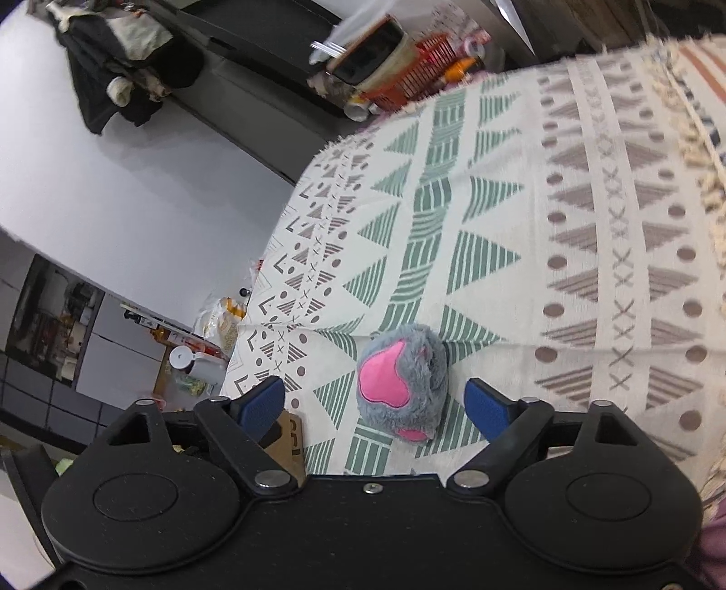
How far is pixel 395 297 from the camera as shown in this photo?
38.3 centimetres

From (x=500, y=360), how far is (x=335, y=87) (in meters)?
0.724

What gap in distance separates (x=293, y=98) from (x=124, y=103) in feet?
2.621

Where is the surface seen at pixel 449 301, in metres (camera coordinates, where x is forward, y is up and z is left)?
(0.315, -0.002, -0.073)

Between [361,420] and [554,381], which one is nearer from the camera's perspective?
[554,381]

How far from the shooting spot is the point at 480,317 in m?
0.288

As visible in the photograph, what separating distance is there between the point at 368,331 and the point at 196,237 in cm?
131.7

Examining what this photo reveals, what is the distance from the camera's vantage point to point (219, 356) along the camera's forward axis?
60.82 inches

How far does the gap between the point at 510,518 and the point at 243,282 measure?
5.346 ft

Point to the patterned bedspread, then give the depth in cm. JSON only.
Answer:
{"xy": [567, 236], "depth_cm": 26.2}

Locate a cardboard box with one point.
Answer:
(286, 436)

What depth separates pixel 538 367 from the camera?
0.236m

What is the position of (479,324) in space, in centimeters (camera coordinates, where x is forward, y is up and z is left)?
(28.6, -2.2, -9.3)

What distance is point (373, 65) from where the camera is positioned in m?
0.489

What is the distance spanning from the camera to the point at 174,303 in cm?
130.5

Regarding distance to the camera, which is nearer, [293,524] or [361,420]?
[293,524]

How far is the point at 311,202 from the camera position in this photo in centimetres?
63.1

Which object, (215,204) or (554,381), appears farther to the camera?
(215,204)

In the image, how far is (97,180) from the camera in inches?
39.56
